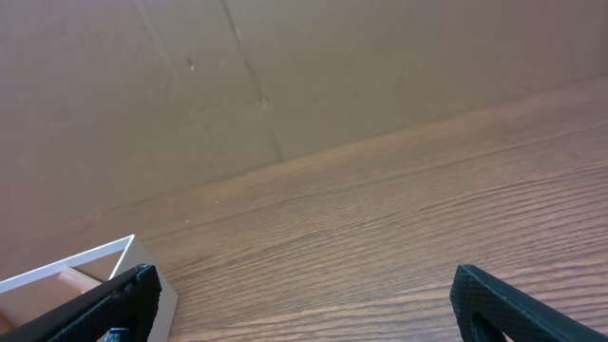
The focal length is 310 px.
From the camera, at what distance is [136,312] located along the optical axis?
8.4 cm

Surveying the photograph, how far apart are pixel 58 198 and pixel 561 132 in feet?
3.16

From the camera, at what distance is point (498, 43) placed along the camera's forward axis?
20.80 inches

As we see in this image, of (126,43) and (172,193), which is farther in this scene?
(172,193)

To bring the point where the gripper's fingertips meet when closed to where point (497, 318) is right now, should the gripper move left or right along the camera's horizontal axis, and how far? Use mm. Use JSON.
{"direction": "right", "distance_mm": 47}

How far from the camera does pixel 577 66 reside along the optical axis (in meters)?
0.54

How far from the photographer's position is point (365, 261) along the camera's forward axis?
0.34 metres

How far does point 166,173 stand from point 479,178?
583 mm

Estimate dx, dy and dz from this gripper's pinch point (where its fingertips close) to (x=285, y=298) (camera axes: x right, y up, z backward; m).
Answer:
(-0.017, -0.103, -0.234)

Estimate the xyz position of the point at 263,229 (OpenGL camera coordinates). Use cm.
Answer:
(-5.5, -8.8, -45.3)

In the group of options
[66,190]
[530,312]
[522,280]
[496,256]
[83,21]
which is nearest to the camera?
[530,312]

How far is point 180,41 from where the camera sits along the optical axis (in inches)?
21.16

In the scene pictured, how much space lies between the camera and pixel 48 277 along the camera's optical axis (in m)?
0.34

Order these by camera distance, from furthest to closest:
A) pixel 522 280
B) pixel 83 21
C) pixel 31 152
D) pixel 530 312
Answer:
1. pixel 31 152
2. pixel 83 21
3. pixel 522 280
4. pixel 530 312

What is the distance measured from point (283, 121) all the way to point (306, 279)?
341mm

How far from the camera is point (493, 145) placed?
456mm

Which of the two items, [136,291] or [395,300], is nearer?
[136,291]

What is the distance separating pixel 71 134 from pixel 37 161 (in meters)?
0.11

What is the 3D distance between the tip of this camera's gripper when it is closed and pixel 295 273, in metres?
0.28

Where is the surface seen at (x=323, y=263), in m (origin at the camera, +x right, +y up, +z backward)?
(0.026, -0.109, -0.356)

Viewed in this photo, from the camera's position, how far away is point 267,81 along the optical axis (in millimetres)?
568

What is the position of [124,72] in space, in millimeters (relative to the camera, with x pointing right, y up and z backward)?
(-325, 179, -563)

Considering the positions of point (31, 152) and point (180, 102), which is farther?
point (31, 152)

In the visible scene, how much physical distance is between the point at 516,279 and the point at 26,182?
0.90 m

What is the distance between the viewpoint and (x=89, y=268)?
0.34m

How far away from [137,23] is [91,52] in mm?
105

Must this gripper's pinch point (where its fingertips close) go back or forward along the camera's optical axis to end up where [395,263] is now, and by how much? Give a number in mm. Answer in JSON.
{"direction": "forward", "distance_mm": 230}
